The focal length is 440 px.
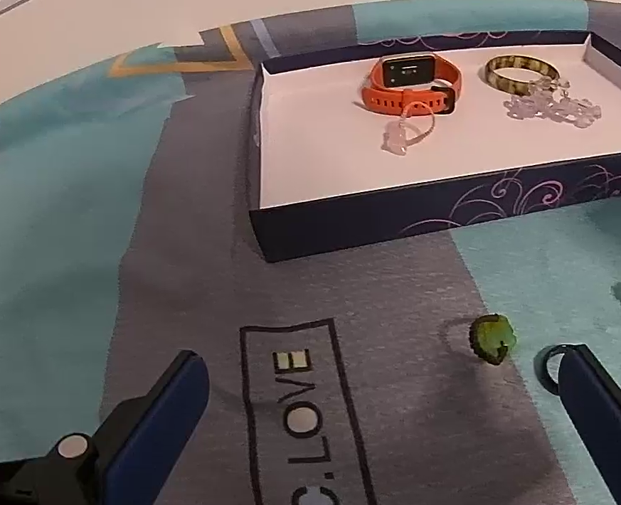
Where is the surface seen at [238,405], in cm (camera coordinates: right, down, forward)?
(-2.8, 5.7, 15.7)

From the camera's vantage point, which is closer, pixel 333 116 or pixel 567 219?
pixel 567 219

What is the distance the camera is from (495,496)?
0.116 meters

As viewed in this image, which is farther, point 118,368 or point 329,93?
point 329,93

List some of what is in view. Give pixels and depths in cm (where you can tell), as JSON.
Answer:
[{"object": "patterned bangle", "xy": [521, 72]}, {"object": "navy tray", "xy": [449, 225], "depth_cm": 20.0}, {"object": "pink ring", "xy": [407, 133]}, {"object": "crystal bracelet", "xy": [549, 108]}, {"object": "green stone ring", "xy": [492, 336]}, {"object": "orange watch", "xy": [410, 83]}]

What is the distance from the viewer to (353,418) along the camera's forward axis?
0.147 m

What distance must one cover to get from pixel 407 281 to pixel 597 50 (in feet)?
0.988

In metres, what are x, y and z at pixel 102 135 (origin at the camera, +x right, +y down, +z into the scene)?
(-0.190, -0.100, 0.352)

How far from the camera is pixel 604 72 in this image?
292 mm

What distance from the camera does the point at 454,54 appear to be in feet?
1.029

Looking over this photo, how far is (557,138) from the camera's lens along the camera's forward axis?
23.9 cm

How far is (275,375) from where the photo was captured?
164 mm

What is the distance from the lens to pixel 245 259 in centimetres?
21.1

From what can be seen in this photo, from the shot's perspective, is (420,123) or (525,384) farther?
(420,123)

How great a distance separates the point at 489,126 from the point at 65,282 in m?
0.275

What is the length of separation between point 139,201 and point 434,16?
30.4 cm

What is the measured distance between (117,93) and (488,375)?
15.72 inches

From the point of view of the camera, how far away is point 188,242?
8.88 inches
